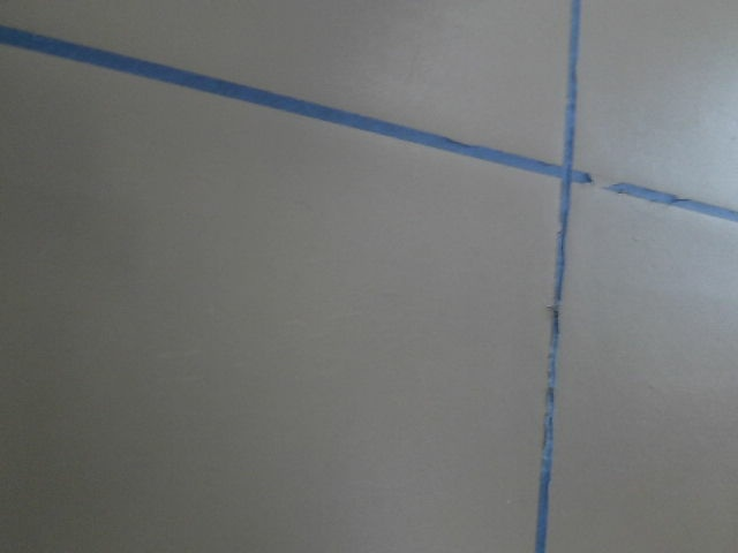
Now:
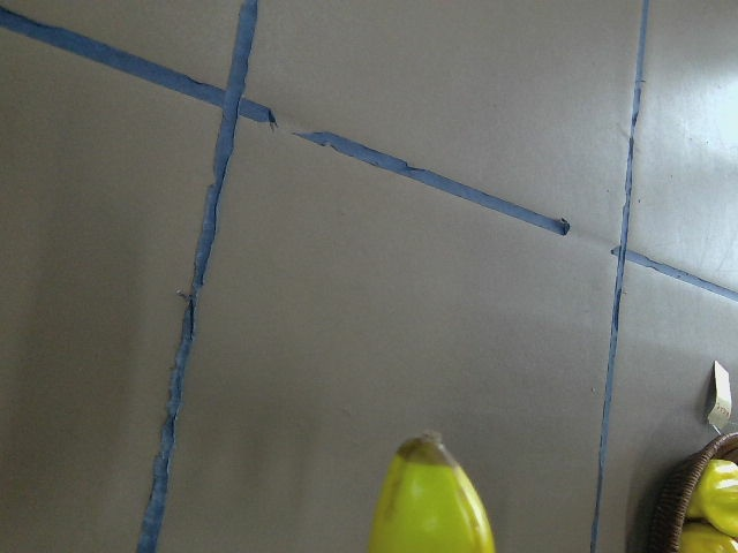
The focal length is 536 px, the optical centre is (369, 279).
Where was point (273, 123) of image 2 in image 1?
[591, 183]
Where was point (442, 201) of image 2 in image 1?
[703, 221]
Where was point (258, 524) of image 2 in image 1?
[605, 466]
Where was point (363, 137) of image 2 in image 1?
[646, 182]
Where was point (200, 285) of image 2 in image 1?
[559, 300]
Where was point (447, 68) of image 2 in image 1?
[697, 117]
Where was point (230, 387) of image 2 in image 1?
[581, 369]
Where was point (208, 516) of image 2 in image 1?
[576, 458]
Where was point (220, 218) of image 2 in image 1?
[566, 253]
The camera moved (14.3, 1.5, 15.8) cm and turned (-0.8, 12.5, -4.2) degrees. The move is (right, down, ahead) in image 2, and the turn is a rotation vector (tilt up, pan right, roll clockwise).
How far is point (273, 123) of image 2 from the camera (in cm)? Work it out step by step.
Same point in image 1: (591, 183)
Lens distortion: small
With the camera's turn undone = (591, 183) rotated by (0.8, -12.5, 4.2) degrees = (470, 193)
Disparity in x = 470 - 273 = 197 px
Pixels from centre = 470 - 369 = 101 px
Depth = (focal length * move right - pixels from centre * move ahead) / disparity = (536 * 14.3 - 101 * 15.8) / 197 = (7664.8 - 1595.8) / 197 = 6069 / 197 = 30.8 cm
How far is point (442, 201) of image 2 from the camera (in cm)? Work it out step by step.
Same point in image 1: (703, 221)
Lens distortion: small
With the camera's turn undone = (703, 221) rotated by (0.8, -12.5, 4.2) degrees = (562, 238)
Disparity in x = 562 - 442 = 120 px
Pixels from centre = 562 - 369 = 193 px
Depth = (focal length * move right - pixels from centre * move ahead) / disparity = (536 * 14.3 - 193 * 15.8) / 120 = (7664.8 - 3049.4) / 120 = 4615.4 / 120 = 38.5 cm
